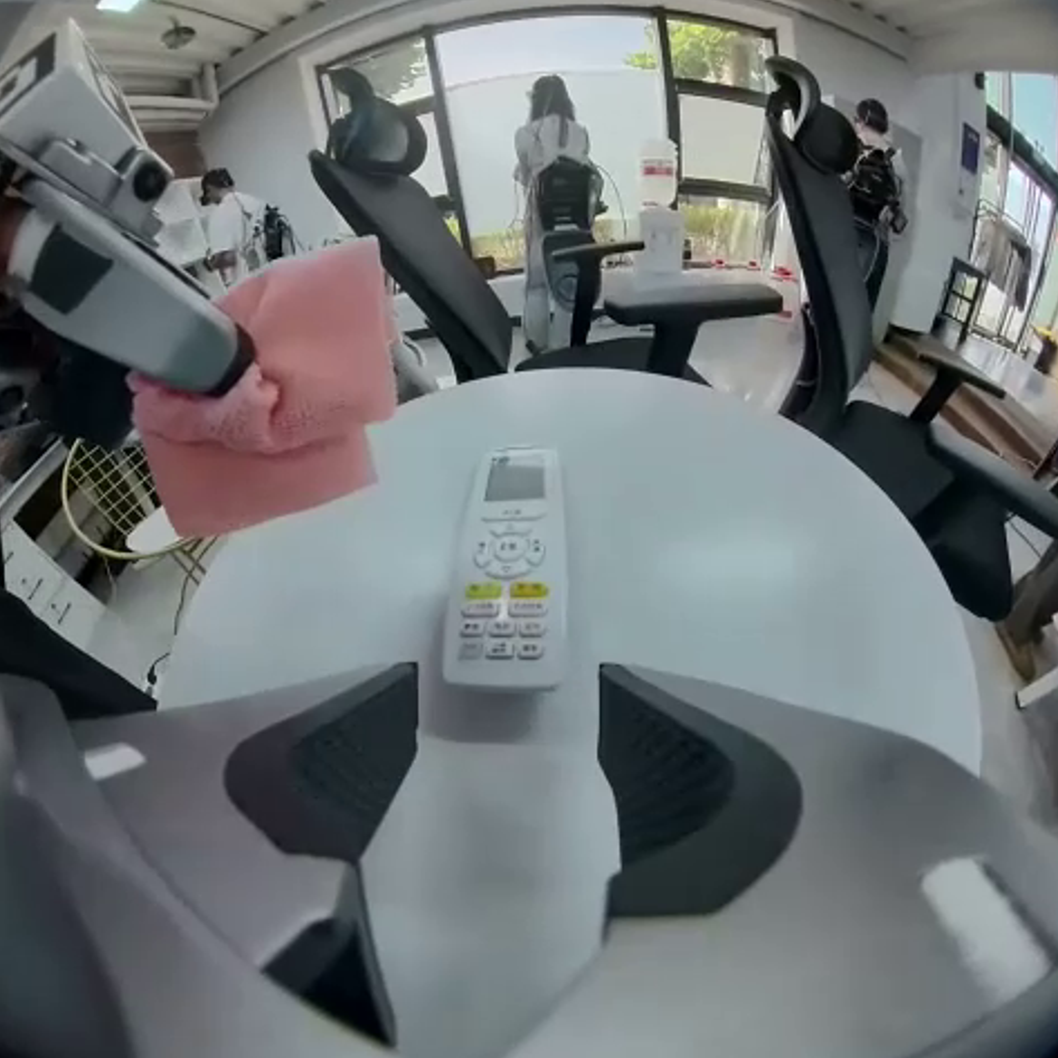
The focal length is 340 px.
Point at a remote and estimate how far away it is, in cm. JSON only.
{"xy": [508, 571], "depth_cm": 15.4}
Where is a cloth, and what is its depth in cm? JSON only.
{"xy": [274, 397], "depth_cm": 9.1}
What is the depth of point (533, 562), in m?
0.16
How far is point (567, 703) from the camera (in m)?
0.13
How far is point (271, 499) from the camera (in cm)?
10.5
